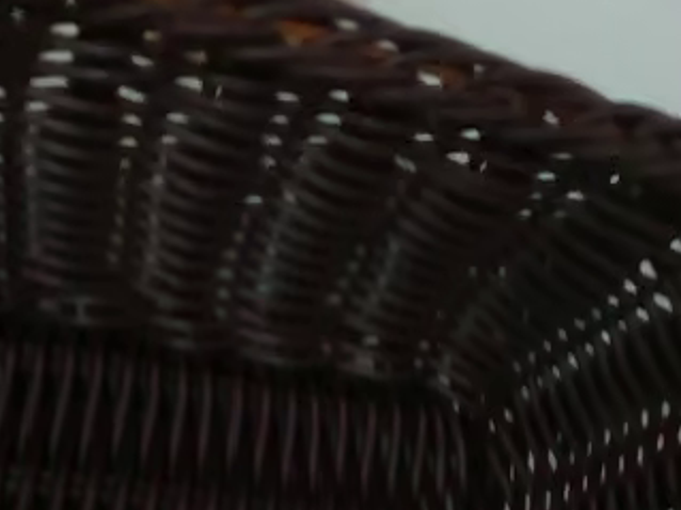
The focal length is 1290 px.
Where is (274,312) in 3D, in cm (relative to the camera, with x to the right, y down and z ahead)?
(-1.4, 1.2, 27.1)

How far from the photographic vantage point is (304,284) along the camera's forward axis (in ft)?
0.868

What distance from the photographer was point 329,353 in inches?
11.02

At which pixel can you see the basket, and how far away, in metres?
[293,378], 0.279 metres

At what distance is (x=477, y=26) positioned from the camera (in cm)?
34.1

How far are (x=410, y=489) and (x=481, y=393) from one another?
0.026 m

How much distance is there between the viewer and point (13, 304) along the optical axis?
0.271 metres

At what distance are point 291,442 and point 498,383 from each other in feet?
0.152

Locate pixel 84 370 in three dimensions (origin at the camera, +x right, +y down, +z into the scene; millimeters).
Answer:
(-52, 23, 271)

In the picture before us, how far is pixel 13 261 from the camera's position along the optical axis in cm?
26.2

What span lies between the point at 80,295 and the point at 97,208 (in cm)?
2.8

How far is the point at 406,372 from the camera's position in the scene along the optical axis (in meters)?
0.285

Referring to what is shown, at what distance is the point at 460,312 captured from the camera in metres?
0.273

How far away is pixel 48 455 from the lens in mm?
263

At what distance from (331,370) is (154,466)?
4.2 centimetres
